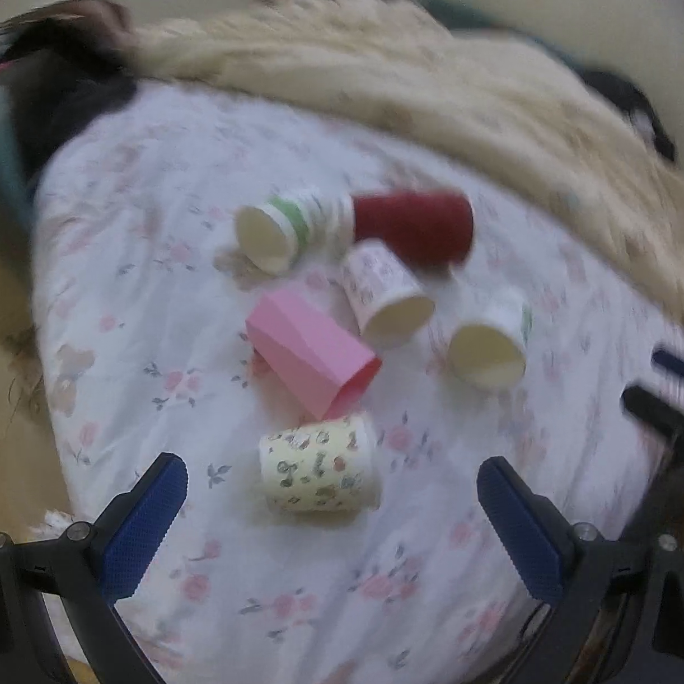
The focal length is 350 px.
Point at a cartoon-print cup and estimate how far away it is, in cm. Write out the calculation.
Location: (321, 465)
Endpoints: (261, 470), (375, 460)
Size in pixels = sqrt((375 - 261)**2 + (470 - 460)**2) = 114 px
Physical size ~ 7.5 cm
Depth = focal length * physical size / size in pixels = 350 * 7.5 / 114 = 23.0 cm
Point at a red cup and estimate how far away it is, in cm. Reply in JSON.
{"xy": [430, 228], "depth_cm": 31.4}
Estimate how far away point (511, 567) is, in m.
0.233
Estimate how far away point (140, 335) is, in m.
0.288
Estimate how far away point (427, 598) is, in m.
0.226
